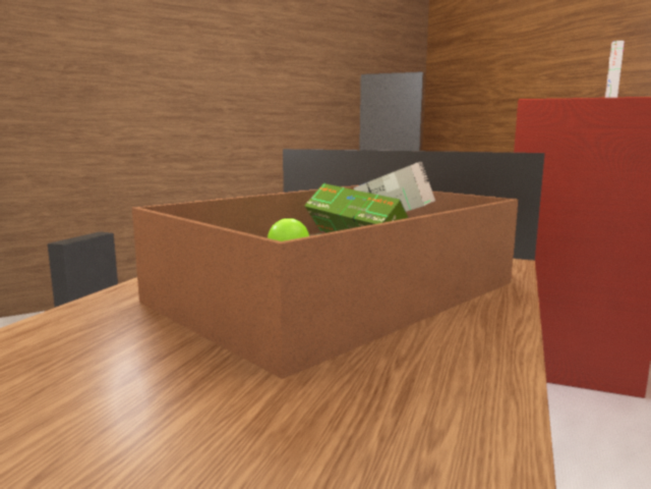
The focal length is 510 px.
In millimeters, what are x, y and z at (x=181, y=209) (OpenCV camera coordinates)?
(-262, -64, 921)

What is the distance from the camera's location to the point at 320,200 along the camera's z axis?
1.037 m

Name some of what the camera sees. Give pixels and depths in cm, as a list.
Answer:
- box (403,186): 103.2 cm

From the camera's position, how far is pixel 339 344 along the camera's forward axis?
0.686m

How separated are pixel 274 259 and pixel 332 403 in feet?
0.581

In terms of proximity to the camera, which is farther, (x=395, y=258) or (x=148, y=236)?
(x=148, y=236)

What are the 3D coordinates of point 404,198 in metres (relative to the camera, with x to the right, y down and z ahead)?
(0.162, -0.095, 1.039)

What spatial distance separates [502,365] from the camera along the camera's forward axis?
2.171 ft

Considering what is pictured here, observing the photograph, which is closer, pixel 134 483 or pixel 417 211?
pixel 134 483

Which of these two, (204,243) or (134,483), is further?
(204,243)

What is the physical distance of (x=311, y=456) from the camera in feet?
1.549

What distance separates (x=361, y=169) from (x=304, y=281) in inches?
40.41

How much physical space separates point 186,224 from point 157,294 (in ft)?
0.571

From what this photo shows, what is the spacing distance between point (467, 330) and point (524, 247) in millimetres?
790

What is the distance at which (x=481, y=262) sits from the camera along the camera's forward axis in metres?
0.930

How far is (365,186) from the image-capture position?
1104 millimetres

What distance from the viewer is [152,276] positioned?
0.848 meters

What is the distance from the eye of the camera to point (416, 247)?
0.777 meters
